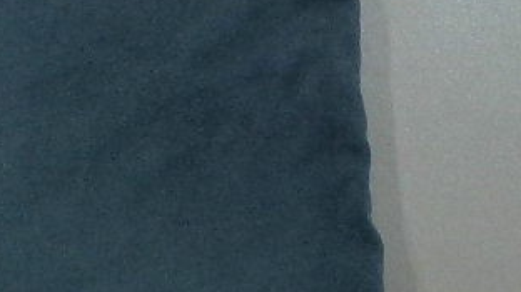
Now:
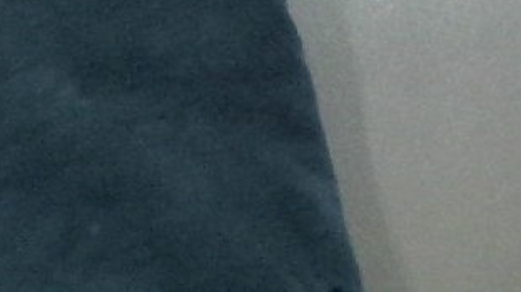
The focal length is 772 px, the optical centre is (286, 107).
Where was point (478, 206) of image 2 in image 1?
out of view
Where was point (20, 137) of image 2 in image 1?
out of view
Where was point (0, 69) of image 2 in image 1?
out of view
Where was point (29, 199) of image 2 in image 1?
out of view
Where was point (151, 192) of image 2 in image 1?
out of view
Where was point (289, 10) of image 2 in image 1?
out of view
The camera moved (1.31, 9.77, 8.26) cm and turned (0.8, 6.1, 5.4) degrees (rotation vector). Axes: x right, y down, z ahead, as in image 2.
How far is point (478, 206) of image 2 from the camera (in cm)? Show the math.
Same point in image 1: out of view, so can't triangulate
Depth by eye ~ 17.2 cm
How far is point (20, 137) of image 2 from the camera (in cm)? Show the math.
Same point in image 1: out of view, so can't triangulate
Depth by eye ~ 17.9 cm
